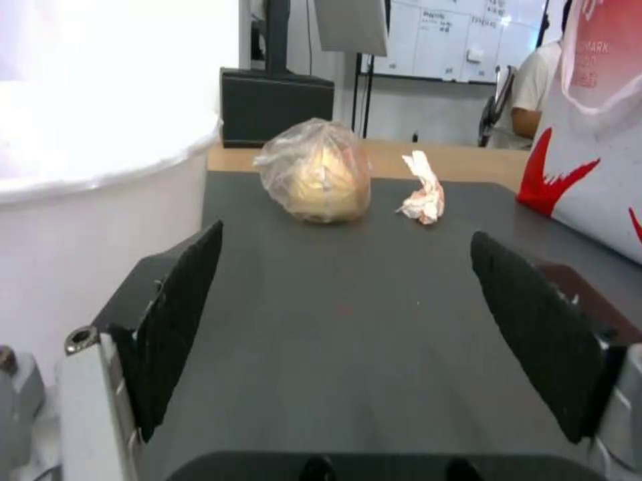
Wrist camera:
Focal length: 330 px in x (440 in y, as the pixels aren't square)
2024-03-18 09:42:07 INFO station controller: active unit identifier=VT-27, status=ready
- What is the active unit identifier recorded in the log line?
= The active unit identifier is VT-27.
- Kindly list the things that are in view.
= In view are a white container, a clear plastic bag with a yellowish item inside, a crumpled piece of paper, a red and white bag, a whiteboard, part of a person and two gripper jaws.
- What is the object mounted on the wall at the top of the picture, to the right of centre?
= It is a whiteboard with writing on it.
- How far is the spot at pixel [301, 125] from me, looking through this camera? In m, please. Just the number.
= 0.348
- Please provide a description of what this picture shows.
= The picture shows a gripper with two black jaws above a dark grey surface, on which a clear plastic bag with a yellowish item inside and a crumpled piece of paper are resting, with a white container on the left and a red and white bag on the right.
